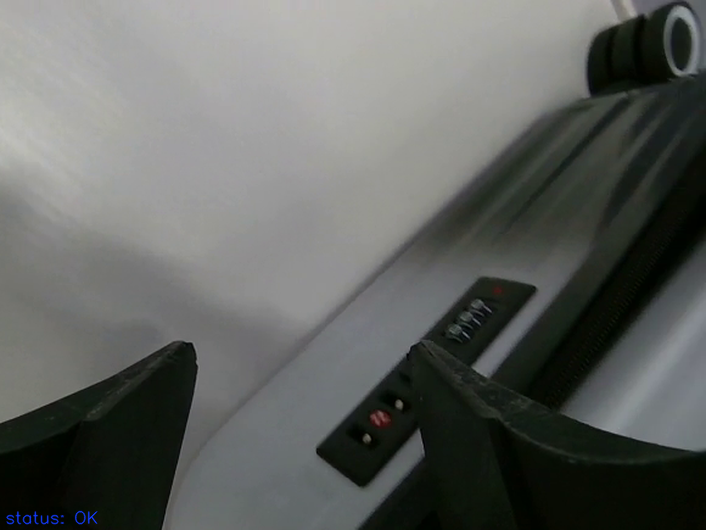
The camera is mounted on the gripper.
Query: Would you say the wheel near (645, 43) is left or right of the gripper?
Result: Right
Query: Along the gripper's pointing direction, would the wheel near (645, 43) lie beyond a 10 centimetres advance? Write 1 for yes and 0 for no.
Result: 1
